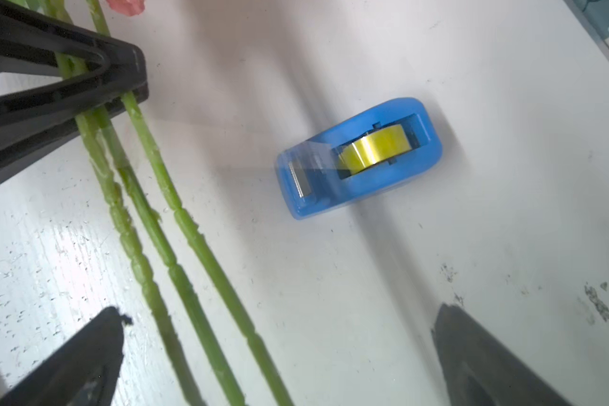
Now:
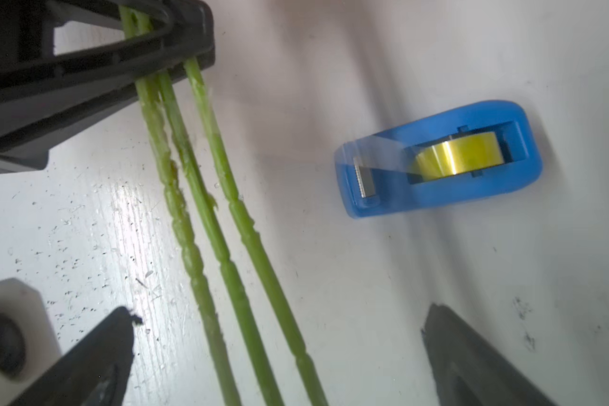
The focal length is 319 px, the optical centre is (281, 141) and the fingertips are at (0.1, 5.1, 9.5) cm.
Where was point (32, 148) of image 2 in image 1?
out of view
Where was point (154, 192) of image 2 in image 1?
[102, 227]
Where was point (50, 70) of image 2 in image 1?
out of view
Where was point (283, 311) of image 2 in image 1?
[234, 303]
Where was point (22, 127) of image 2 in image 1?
out of view
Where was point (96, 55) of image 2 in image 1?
[35, 95]
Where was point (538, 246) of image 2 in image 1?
[454, 217]
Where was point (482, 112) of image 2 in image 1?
[390, 109]
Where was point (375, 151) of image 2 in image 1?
[308, 154]
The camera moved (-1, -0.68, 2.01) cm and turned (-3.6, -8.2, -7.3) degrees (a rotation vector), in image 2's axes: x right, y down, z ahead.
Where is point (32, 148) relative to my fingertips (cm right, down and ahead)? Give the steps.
Match in image 1: out of view, so can't triangulate
Estimated depth ≈ 11.6 cm
Right of the camera = (x − centre x) × depth / focal length = (32 − 281) × 11.6 / 319 = -9.1 cm
Down from the camera = (y − centre y) × depth / focal length = (148 − 141) × 11.6 / 319 = 0.3 cm
From the fingertips = (right, down, depth) − fingertips = (-9.1, 0.3, 11.6) − (0.1, 5.1, 9.5) = (-9.2, -4.8, 2.1) cm
Between the fingers? no
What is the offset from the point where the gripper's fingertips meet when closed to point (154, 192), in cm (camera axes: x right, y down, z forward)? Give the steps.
Match in image 1: (102, 227)
Lens distortion: small, but non-square pixels can throw off triangulation
Estimated depth ≈ 25.3 cm
Right of the camera ≈ -10.1 cm
Down from the camera ≈ 3.8 cm
From the fingertips = (right, down, depth) − fingertips = (-10.1, 3.8, 25.3) − (0.1, 5.1, 9.5) = (-10.2, -1.3, 15.8) cm
Between the fingers? no
